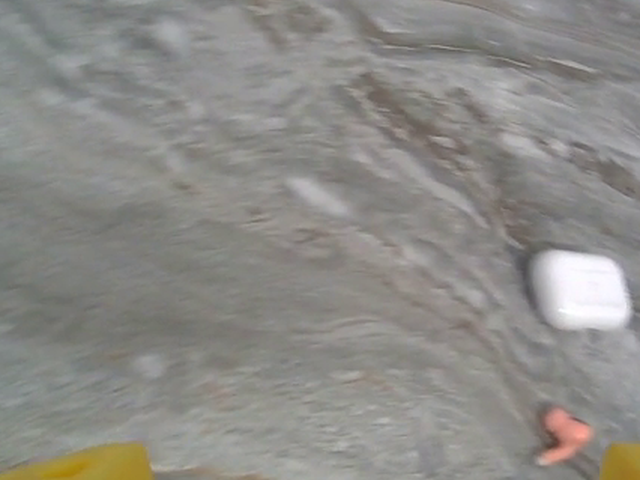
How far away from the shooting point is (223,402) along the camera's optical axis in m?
0.23

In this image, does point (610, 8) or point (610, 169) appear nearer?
point (610, 169)

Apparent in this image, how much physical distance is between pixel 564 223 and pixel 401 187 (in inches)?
4.42

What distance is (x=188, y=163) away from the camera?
0.27 meters

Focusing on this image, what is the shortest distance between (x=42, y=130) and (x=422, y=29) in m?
0.24

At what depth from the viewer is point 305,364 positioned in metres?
0.25

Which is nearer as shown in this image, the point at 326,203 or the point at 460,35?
the point at 326,203

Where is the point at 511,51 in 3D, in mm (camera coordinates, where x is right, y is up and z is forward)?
(136, 133, 413)

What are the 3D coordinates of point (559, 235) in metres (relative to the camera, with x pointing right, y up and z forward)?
(0.144, 0.003, 0.344)

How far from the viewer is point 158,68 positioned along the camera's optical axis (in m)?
0.29

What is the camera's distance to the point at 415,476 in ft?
0.80

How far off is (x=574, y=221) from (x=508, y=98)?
9.4 centimetres

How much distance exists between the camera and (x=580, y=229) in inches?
13.95

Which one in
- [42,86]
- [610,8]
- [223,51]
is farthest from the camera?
[610,8]

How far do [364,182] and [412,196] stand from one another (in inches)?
1.13

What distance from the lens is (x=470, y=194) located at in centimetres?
33.2

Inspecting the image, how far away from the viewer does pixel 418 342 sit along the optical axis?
0.901ft

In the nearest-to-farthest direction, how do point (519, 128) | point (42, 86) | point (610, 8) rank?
point (42, 86)
point (519, 128)
point (610, 8)

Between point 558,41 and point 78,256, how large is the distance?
38.0 centimetres

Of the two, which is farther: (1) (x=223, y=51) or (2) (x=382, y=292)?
(1) (x=223, y=51)

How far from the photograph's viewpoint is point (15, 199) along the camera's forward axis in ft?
0.78

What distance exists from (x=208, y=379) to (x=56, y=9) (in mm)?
189

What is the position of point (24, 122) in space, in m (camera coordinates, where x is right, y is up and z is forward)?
(-0.123, 0.049, 0.254)
